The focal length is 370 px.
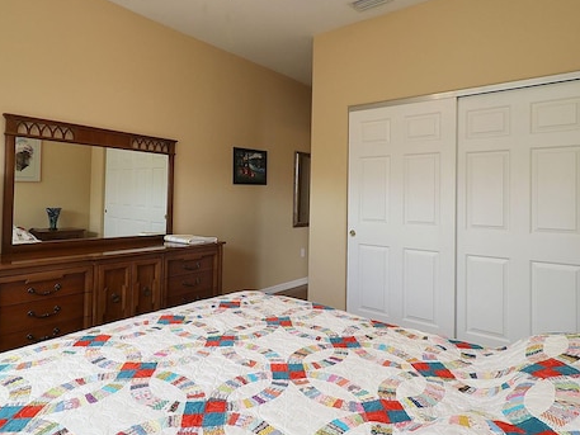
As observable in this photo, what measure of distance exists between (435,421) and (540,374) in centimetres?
37

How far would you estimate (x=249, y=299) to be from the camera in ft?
6.66

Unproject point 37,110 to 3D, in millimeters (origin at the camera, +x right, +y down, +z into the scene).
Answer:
(-1837, -776, 2596)

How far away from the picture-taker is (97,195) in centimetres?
298

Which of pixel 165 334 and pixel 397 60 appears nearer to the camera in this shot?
pixel 165 334

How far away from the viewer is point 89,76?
2.87 meters

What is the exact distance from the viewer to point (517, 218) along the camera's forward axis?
2710 mm

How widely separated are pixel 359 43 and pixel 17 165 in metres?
2.94

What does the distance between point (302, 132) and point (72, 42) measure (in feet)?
9.91

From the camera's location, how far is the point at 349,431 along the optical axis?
0.94 meters

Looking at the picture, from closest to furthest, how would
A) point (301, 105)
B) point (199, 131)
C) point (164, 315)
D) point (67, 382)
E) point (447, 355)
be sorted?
1. point (67, 382)
2. point (447, 355)
3. point (164, 315)
4. point (199, 131)
5. point (301, 105)

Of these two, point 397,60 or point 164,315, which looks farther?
point 397,60

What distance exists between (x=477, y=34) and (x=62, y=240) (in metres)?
3.50

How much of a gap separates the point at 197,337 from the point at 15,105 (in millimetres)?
2234

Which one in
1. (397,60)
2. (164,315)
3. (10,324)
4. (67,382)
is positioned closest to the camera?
(67,382)

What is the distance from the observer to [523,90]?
2.66 metres

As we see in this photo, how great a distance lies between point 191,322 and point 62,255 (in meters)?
1.39

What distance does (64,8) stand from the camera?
2.68 meters

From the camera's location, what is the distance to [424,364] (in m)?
1.32

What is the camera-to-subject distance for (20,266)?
83.2 inches

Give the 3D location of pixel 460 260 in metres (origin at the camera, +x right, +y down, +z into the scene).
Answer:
(1.31, 0.33, 2.95)

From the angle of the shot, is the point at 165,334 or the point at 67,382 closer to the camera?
the point at 67,382

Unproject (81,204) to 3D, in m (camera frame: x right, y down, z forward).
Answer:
(-1.66, -0.10, 2.89)
